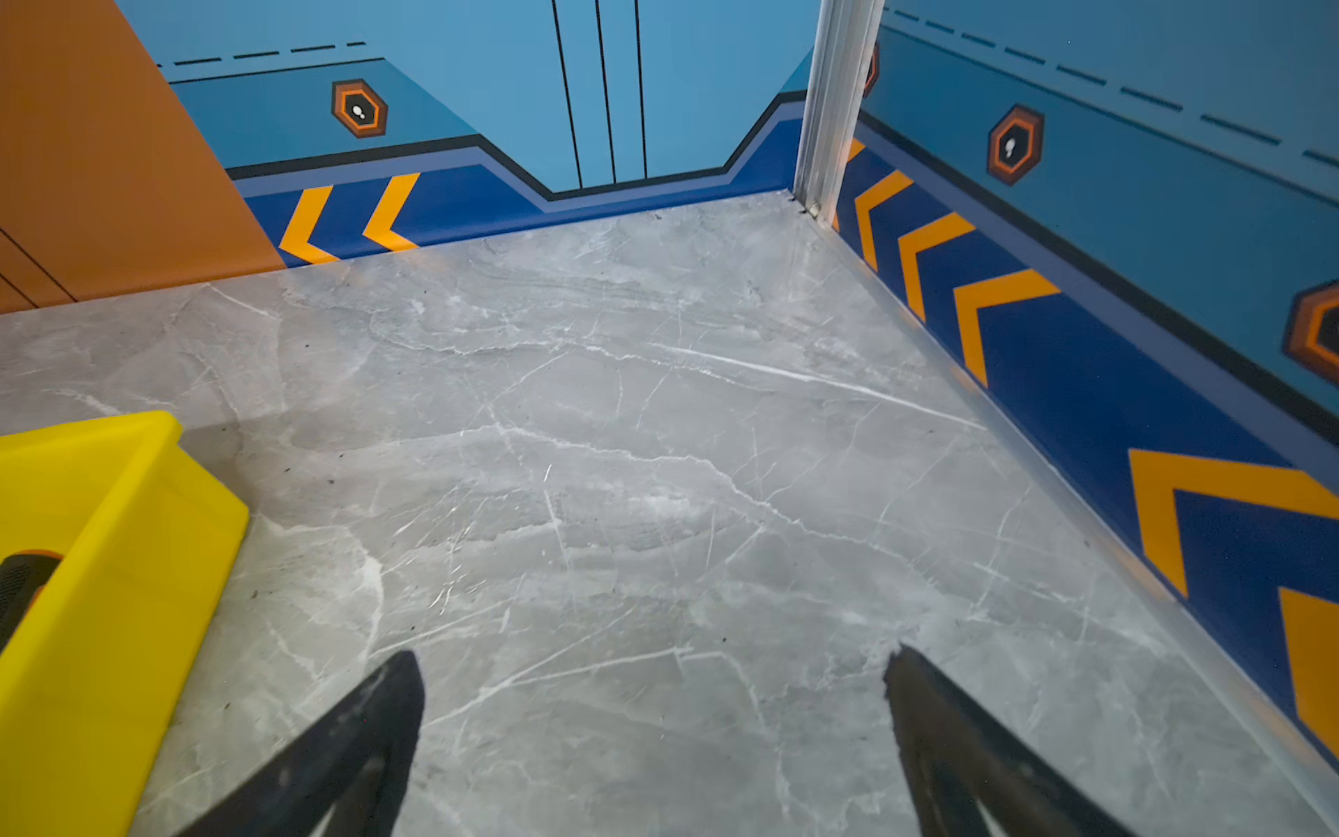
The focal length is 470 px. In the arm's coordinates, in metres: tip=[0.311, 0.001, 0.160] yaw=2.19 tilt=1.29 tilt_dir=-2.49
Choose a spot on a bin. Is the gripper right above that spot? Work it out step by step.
Bin: pixel (109, 522)
Going straight down, the gripper lands at: (697, 823)
Gap right in the image: about -0.247 m
Gap up in the image: about 0.081 m
Image right, in the arm's axes = (cos(yaw), sin(yaw)) = (cos(2.19), sin(2.19)) = (-0.580, 0.814)
Image up, in the arm's axes = (-sin(yaw), cos(yaw)) = (-0.814, -0.580)
Move = gap right * image right + gap up * image up = -0.247 * (-0.580, 0.814) + 0.081 * (-0.814, -0.580) = (0.077, -0.248) m
Target = tip + move = (0.311, 0.001) + (0.077, -0.248) = (0.388, -0.247) m
Distance to move = sqrt(0.077^2 + (-0.248)^2) = 0.260 m
Lined up (within 0.02 m)? 0.260 >= 0.02, so no
